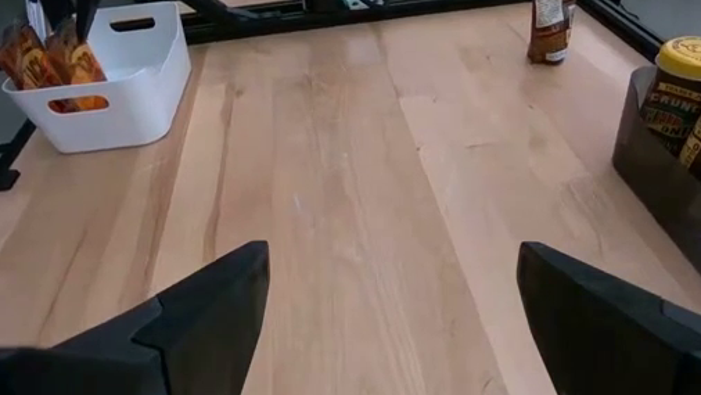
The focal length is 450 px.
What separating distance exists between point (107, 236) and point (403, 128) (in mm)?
292

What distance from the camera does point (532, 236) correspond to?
0.35m

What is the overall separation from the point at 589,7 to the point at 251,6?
1.615 feet

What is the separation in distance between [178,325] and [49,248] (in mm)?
391

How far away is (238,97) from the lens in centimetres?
52.7

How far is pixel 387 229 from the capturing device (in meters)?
0.37

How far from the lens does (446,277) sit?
33.0cm

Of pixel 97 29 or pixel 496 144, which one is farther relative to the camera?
pixel 97 29

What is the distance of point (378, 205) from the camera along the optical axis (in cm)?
38.6

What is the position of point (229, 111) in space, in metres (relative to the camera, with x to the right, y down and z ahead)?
(-0.138, -0.098, 0.509)

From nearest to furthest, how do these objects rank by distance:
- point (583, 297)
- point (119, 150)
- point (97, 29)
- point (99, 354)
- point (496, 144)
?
1. point (99, 354)
2. point (583, 297)
3. point (496, 144)
4. point (119, 150)
5. point (97, 29)

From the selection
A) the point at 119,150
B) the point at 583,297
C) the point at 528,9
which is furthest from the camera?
the point at 528,9

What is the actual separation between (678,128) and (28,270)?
0.52m

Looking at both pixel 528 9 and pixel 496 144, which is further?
pixel 528 9

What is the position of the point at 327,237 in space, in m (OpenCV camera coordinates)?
(-0.018, 0.032, 0.366)

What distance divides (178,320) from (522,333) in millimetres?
276

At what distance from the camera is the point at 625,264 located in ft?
1.07

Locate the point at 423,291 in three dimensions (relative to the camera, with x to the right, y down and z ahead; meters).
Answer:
(0.052, 0.067, 0.323)

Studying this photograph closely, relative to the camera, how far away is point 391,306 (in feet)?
1.04

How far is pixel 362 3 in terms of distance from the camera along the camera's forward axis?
64.6 centimetres

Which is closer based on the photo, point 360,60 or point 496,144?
point 496,144

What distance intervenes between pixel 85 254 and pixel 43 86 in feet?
0.61

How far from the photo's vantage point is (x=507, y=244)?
34.6 centimetres
